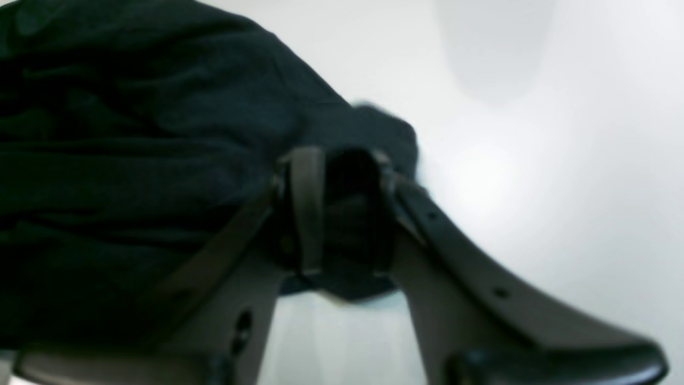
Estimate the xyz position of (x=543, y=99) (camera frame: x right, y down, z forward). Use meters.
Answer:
(0.152, -0.070, 0.220)

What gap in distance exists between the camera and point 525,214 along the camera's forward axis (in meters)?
0.194

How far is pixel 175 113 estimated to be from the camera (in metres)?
0.172

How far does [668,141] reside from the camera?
0.719ft

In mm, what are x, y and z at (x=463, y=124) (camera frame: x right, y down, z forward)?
(86, -49, 209)

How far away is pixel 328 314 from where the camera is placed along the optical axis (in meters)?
0.168

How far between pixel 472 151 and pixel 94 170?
0.234 m

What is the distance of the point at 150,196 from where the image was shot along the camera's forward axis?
0.160m

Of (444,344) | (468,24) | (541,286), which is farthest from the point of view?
(468,24)

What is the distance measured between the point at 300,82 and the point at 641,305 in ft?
0.855

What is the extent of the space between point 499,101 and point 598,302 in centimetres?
14.8

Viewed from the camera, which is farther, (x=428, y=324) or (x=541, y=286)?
(x=541, y=286)

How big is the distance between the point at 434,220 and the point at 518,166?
0.528 feet

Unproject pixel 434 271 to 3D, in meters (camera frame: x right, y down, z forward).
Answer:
(0.021, 0.018, 0.068)

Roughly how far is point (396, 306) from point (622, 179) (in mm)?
188

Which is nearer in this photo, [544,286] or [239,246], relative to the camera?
[239,246]

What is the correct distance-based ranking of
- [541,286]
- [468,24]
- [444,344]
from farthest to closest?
[468,24] → [541,286] → [444,344]

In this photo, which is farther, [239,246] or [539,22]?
[539,22]

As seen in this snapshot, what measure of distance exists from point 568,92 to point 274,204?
251 millimetres

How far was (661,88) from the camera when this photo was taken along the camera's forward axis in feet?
0.763

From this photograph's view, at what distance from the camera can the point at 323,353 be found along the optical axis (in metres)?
0.163

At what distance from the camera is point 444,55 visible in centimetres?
22.3

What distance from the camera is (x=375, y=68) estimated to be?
0.706 feet
